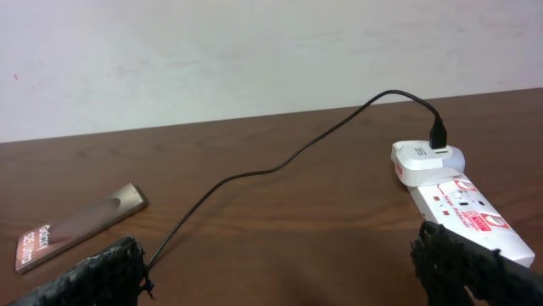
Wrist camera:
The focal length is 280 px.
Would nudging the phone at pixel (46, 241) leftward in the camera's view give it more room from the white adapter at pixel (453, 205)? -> yes
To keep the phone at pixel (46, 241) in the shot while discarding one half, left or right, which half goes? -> right
